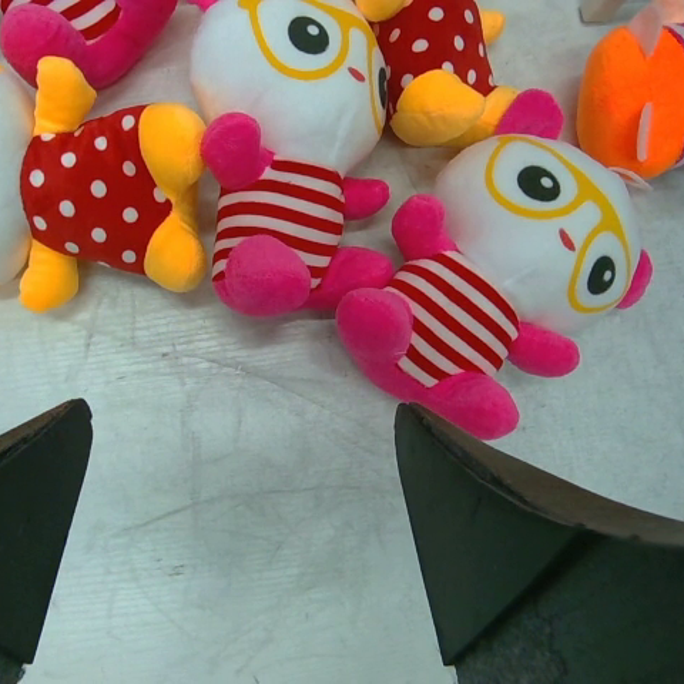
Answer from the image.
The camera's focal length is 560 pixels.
Prompt: After a horizontal flip of this photo, the polka-dot doll near <445, 100> would be on which side of the gripper: right or left?
Response: Left.

Prompt: To drag the shelved pink doll near <103, 36> away from the polka-dot doll near <445, 100>, should I pull it rightward in the picture?
Response: No.

Prompt: Which way should the shelved pink doll near <103, 36> slide to get farther from the centre of the photo, right or left?
Response: Left.

